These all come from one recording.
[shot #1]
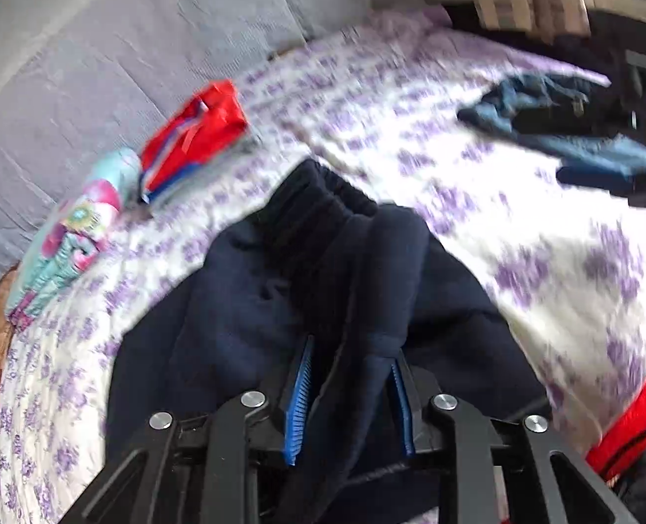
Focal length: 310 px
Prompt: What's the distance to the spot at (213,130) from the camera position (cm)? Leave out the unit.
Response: 46.1

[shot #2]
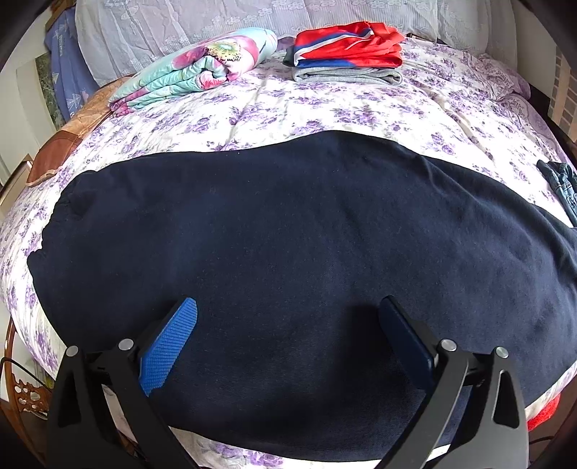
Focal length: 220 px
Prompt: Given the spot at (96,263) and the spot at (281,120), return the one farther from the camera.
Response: spot at (281,120)

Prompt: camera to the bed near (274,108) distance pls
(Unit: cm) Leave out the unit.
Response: 28.7

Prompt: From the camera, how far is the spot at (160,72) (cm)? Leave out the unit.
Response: 36.3

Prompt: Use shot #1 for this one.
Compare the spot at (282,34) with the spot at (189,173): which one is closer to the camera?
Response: spot at (189,173)

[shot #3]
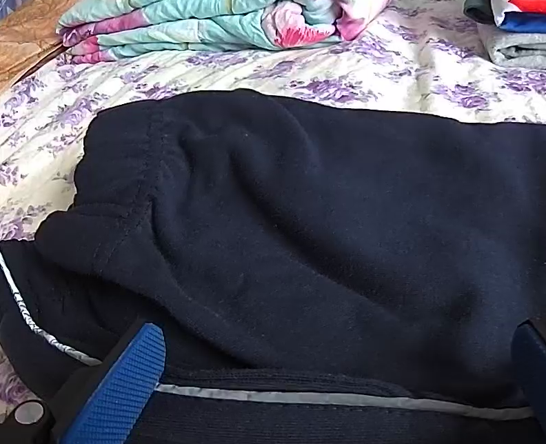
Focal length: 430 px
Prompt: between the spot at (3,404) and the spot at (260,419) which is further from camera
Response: spot at (3,404)

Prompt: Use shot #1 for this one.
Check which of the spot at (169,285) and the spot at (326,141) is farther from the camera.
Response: spot at (326,141)

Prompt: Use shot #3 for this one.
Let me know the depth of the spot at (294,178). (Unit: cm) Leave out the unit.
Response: 17.3

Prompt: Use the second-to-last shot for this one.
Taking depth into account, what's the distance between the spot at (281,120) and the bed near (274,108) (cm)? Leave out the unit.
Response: 4.9

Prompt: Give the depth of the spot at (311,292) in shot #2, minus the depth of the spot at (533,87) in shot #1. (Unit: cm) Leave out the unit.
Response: -17.6

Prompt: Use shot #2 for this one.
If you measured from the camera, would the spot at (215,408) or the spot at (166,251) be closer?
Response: spot at (215,408)

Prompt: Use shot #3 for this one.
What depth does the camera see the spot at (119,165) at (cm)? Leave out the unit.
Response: 18.5

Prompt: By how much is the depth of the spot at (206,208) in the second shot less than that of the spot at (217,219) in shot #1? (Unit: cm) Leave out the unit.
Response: 22.9

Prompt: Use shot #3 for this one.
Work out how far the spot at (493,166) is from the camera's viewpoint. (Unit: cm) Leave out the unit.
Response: 17.6

